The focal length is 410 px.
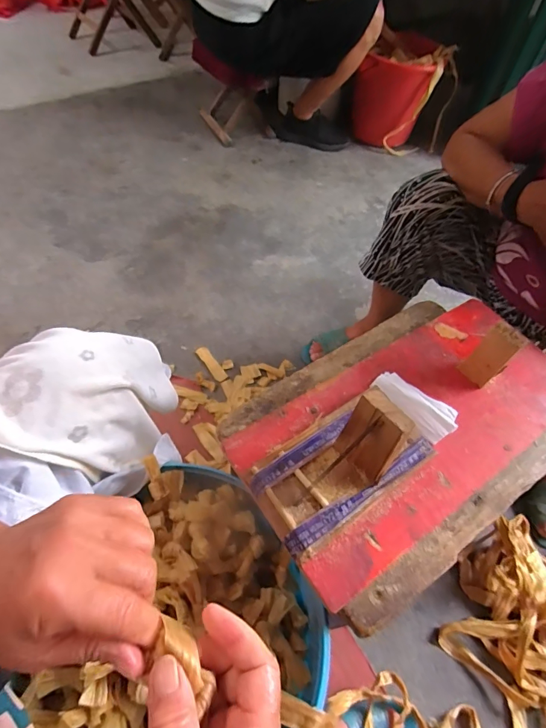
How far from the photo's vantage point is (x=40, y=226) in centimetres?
126.3

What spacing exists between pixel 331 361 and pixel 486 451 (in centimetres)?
18.1

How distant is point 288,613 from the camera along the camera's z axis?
0.426 m

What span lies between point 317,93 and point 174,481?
159.2 centimetres

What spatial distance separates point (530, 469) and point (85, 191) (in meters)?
1.428

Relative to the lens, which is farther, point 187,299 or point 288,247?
point 288,247

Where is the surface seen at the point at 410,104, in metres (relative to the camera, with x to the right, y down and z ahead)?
(0.500, -0.941, 1.488)

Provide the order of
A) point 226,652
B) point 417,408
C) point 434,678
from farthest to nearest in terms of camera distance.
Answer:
point 434,678, point 417,408, point 226,652

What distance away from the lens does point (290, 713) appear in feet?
1.101

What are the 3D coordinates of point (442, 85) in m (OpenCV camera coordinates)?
(0.644, -1.059, 1.562)

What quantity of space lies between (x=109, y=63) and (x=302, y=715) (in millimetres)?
2791

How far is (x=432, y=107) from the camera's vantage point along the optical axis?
1633 millimetres

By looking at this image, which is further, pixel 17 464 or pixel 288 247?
pixel 288 247

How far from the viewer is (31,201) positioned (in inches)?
50.28

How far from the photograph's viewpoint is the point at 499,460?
399mm

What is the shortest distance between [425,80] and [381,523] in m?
1.607

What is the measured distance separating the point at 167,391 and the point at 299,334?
54.0cm

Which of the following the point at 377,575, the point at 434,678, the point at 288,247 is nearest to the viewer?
the point at 377,575

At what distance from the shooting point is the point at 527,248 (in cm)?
69.6

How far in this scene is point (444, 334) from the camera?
19.31 inches

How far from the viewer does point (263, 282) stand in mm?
1140

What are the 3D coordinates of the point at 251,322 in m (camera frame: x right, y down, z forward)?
(-0.055, -0.105, 1.046)

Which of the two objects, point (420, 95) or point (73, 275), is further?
point (420, 95)
